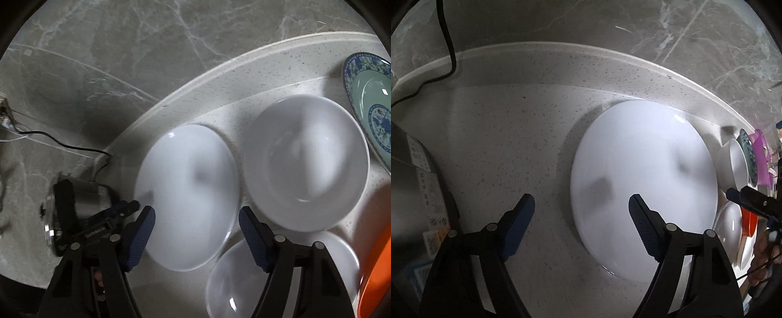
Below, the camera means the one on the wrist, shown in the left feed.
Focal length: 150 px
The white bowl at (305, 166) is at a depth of 13.2 cm.
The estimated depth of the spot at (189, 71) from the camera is 18.8 cm.
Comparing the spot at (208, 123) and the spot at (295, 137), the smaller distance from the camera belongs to the spot at (295, 137).
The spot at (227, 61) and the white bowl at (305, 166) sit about 17.0 cm from each other.
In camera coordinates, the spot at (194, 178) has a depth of 23.5 cm.
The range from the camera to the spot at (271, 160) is 16.1 cm.
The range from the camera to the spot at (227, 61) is 16.6 cm.
